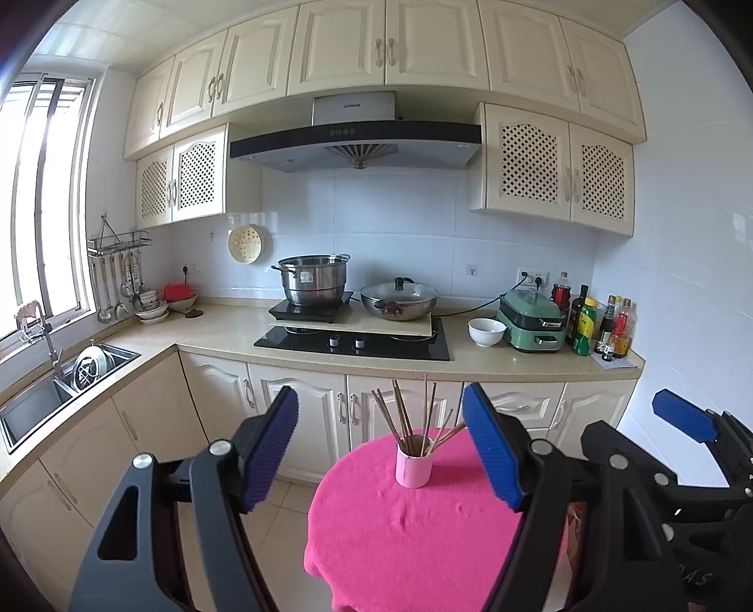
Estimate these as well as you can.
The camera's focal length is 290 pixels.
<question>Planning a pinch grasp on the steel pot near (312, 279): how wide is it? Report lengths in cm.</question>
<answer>26.5 centimetres.</answer>
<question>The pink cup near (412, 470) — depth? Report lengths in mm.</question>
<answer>551 millimetres.</answer>
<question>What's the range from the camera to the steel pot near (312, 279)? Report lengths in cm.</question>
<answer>109.7 centimetres.</answer>
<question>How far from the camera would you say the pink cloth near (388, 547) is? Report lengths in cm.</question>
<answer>42.0 centimetres.</answer>
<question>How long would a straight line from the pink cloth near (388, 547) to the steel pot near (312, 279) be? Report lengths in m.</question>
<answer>0.934 metres.</answer>
